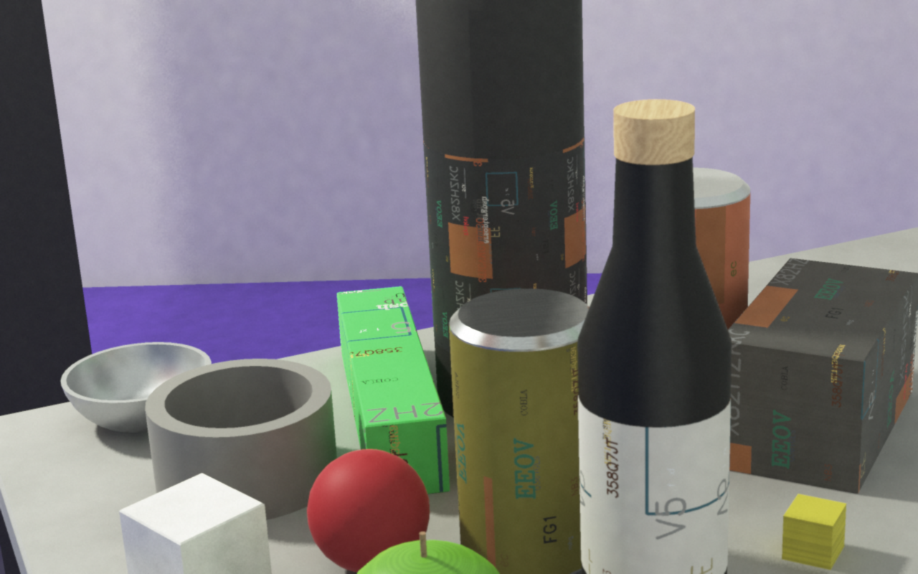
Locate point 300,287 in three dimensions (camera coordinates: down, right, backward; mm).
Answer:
(1, -390, -3709)

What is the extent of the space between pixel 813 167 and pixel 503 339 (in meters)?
3.075

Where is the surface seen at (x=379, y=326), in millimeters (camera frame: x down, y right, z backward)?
(23, -46, -872)

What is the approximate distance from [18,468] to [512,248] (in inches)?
11.55

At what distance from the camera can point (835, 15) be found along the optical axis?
3.458 m

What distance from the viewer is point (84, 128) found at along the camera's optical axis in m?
3.633

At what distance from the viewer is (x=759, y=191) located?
3615 millimetres

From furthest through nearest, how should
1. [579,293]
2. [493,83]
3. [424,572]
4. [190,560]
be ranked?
[579,293] → [493,83] → [190,560] → [424,572]

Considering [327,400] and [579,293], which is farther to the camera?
[579,293]

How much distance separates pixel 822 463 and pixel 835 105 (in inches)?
114.76

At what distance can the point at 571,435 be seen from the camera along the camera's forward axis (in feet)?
2.163

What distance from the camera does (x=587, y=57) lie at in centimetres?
351.8

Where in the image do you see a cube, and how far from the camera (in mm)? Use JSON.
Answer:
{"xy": [814, 531], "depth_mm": 681}

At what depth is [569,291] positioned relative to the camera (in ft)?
2.693

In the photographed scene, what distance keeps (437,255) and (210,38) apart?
2.834 meters

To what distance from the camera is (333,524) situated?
67.2 cm

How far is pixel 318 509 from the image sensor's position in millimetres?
679

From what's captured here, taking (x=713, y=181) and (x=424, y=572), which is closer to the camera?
(x=424, y=572)
